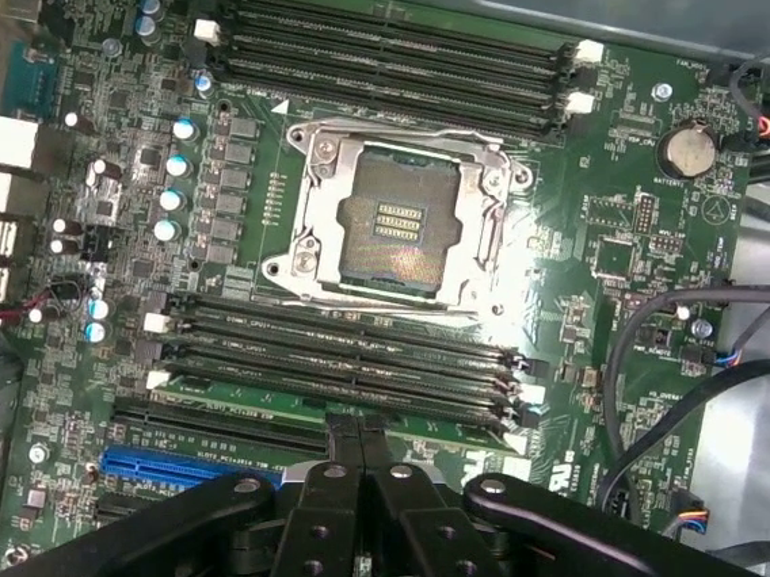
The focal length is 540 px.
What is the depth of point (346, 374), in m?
0.22
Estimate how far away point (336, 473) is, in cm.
10.5
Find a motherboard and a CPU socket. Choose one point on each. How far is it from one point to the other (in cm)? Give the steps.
Motherboard: at (328, 199), depth ~ 21.4 cm
CPU socket: at (400, 206), depth ~ 21.8 cm
Gap in the image plane ~ 2.9 cm
Depth gap = 21.8 - 21.4 = 0.4 cm
Straight-line distance = sqrt(gap in the image plane**2 + depth gap**2) = sqrt(2.9**2 + 0.4**2) = 2.9 cm
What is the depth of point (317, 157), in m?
0.22
